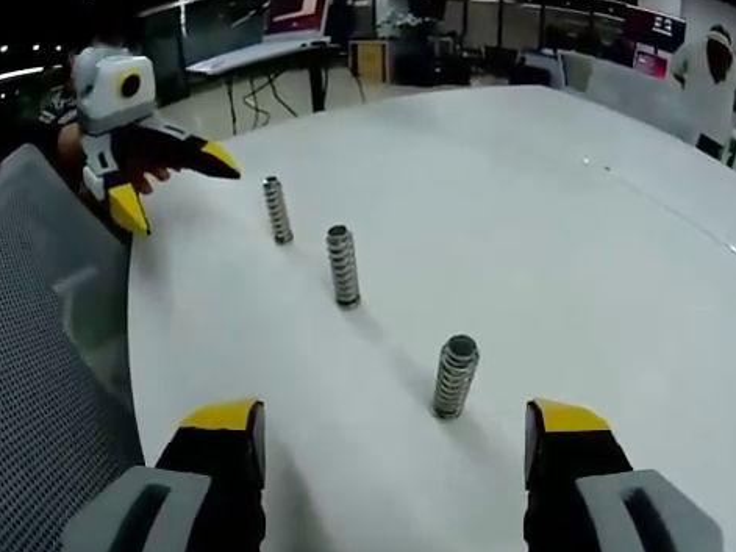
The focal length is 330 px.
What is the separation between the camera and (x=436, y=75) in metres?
4.013

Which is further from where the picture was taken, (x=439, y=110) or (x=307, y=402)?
(x=439, y=110)

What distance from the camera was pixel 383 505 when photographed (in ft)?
0.412

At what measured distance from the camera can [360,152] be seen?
1.433 feet

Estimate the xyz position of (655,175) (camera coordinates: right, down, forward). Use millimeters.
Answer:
(496, -167, 389)

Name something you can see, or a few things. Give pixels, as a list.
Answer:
- mesh chair seat (10,362)

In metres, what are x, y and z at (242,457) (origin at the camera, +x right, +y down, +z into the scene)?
(-0.034, 0.048, 0.074)

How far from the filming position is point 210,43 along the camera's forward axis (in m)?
3.500

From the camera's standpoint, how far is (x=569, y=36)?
9.168 ft

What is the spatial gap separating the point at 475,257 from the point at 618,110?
107.9 cm

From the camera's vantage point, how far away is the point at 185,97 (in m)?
3.946

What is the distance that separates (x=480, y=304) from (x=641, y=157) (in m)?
0.579

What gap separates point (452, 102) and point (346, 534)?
0.765 m

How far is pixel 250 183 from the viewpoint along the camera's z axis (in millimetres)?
386

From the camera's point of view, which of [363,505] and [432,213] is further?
[432,213]

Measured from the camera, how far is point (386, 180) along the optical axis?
36.4cm

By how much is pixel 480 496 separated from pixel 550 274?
6.94 inches

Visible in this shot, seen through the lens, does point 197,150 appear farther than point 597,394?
Yes
